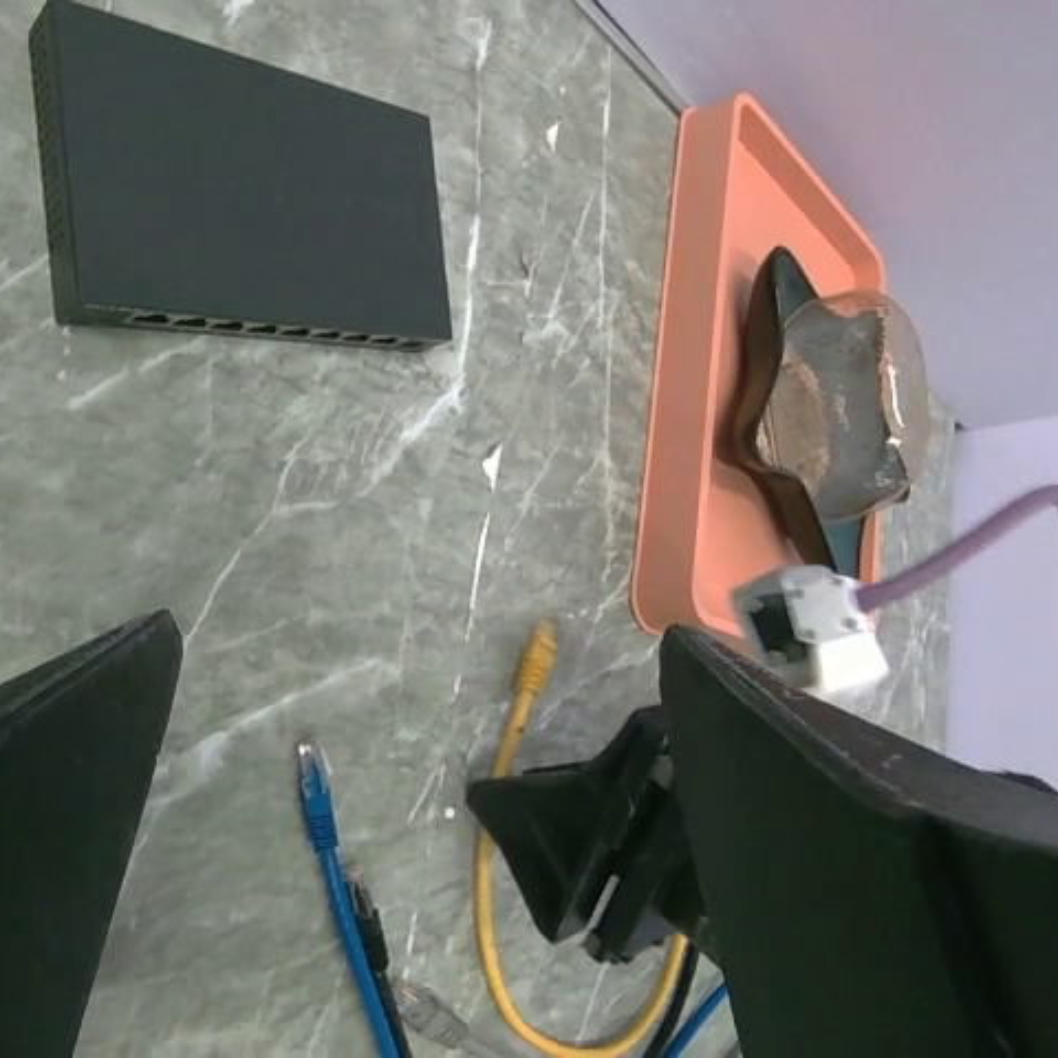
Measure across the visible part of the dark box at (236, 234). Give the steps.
Physical size: about 10.3 cm
Endpoints: (229, 331), (250, 61)
Size in pixels = sqrt((250 - 229)^2 + (331 - 61)^2) = 271 px
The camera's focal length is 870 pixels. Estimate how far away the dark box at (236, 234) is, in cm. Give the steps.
Depth = focal length * physical size / size in pixels = 870 * 10.3 / 271 = 33.1 cm
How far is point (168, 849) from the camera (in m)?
0.298
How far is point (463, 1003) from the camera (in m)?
0.378
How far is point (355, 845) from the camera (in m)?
0.349
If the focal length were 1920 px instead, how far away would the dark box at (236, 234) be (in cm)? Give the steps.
Depth = focal length * physical size / size in pixels = 1920 * 10.3 / 271 = 73.0 cm
